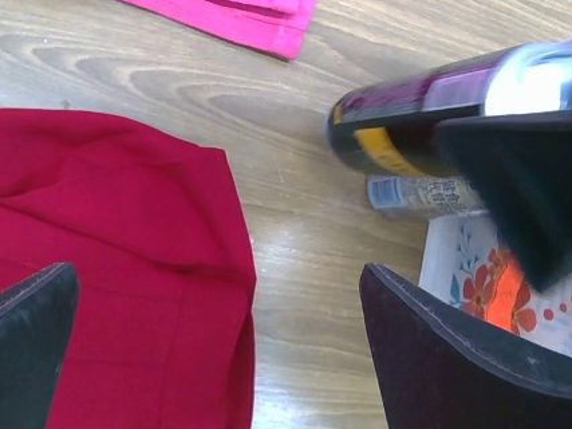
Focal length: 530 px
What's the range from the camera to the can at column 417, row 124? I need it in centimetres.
25.9 centimetres.
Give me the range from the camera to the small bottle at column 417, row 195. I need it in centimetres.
35.7 centimetres.
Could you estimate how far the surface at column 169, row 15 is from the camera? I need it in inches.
14.0 inches.
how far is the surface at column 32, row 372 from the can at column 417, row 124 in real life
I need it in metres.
0.205 metres.
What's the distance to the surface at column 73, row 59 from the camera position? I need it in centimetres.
33.4 centimetres.
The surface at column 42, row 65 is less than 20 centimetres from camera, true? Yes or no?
No.
